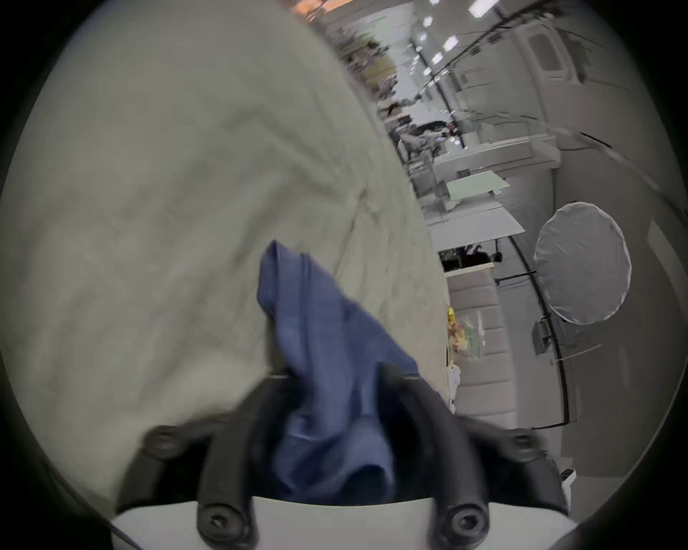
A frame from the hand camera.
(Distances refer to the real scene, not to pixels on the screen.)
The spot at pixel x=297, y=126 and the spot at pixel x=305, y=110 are 5.0 centimeters apart.
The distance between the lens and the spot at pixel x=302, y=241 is 16.2 centimeters.
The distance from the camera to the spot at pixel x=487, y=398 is 71.2 centimeters.
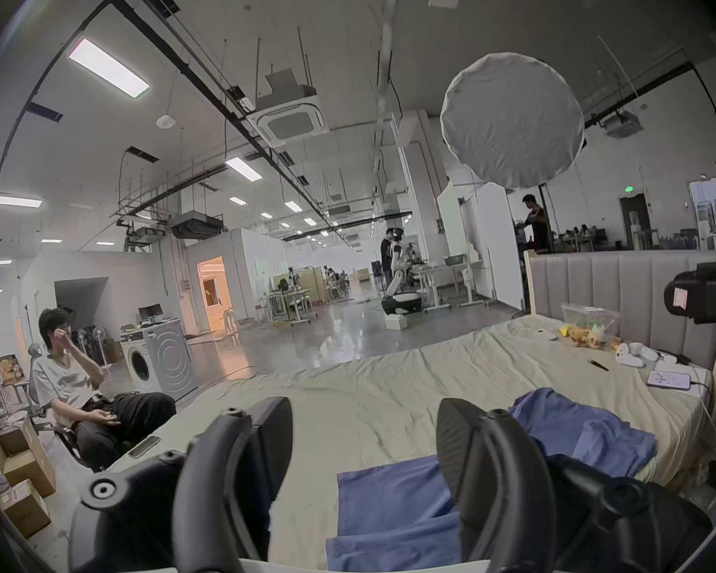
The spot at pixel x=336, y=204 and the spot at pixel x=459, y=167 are 408.3 centimeters apart.
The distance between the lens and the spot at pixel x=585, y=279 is 79.7 centimeters.
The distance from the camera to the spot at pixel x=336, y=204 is 800.0 centimeters.
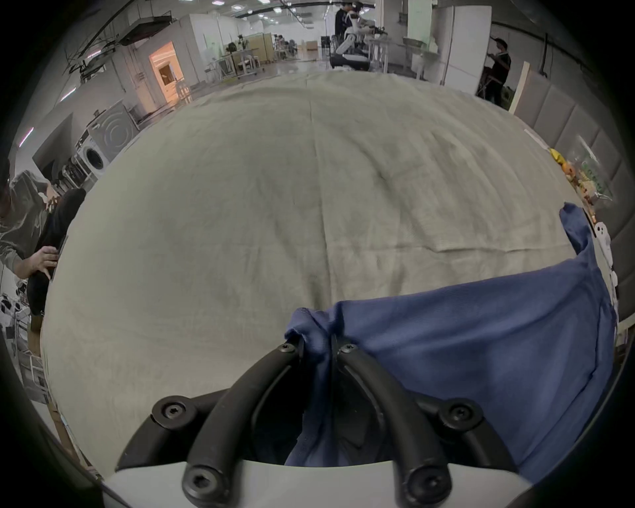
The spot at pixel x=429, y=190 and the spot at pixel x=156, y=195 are 31.6 centimeters apart.
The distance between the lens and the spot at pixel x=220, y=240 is 14.3 centimeters.
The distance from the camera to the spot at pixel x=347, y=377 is 7.1 centimeters.
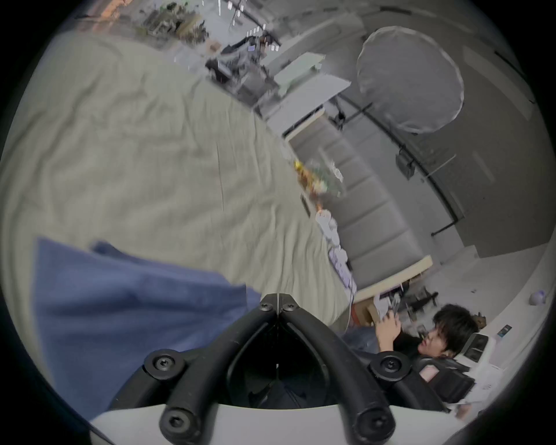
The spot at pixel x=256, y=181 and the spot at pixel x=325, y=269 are 38.7 centimeters apart.
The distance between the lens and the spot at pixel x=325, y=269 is 56.5 centimeters.
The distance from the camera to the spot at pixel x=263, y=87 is 288.0 centimeters.
